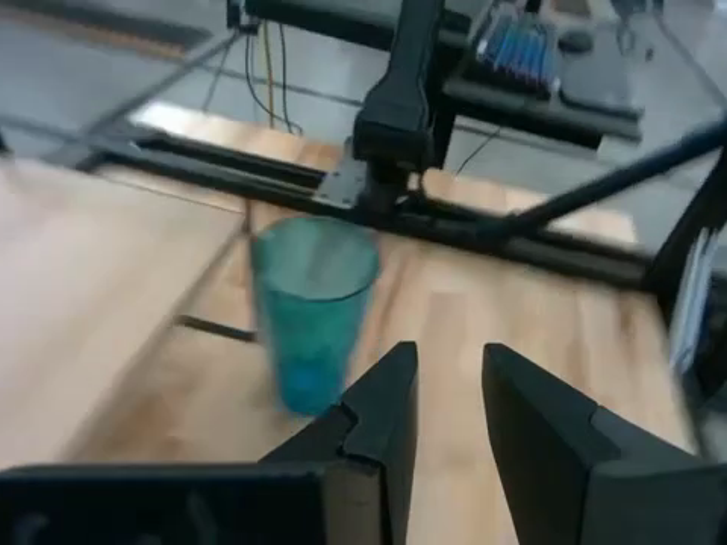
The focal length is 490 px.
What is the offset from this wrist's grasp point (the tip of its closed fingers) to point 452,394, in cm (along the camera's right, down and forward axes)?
(6.9, 10.1, 37.4)

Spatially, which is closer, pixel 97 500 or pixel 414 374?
pixel 97 500

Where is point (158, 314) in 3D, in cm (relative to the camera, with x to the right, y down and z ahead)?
(-14.1, 2.9, 35.3)

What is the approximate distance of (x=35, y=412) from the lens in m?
0.29

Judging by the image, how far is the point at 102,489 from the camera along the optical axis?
0.04 meters

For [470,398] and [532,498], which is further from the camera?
[470,398]

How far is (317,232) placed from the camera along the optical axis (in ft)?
1.26

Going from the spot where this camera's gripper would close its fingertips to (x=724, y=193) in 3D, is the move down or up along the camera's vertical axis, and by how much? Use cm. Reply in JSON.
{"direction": "up", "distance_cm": 10.8}

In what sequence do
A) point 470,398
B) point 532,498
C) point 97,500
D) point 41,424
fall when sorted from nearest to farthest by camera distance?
point 97,500, point 532,498, point 41,424, point 470,398

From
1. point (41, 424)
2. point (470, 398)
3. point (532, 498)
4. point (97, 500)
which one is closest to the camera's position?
point (97, 500)

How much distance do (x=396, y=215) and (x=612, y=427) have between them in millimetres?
575

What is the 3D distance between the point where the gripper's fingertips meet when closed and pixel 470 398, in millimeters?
395

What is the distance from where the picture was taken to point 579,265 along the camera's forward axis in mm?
611

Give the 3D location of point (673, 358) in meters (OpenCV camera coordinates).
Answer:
(0.347, 0.096, 0.517)

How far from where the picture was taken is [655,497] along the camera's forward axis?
0.04 metres

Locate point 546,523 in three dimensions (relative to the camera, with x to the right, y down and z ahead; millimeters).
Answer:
(26, 36, 67)

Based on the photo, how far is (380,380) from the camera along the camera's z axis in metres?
0.08

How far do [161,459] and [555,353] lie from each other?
0.41 metres

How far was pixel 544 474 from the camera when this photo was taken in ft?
0.22

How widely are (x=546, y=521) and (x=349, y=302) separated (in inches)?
11.37

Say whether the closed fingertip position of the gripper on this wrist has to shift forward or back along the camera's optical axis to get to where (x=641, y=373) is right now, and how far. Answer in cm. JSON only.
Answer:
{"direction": "forward", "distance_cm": 41.4}

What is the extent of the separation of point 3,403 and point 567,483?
1.083ft

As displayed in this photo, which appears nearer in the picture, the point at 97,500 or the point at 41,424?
the point at 97,500

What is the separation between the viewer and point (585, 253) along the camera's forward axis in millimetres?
633

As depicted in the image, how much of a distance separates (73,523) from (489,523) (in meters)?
0.42

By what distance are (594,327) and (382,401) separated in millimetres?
568

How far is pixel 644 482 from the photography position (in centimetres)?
4.4
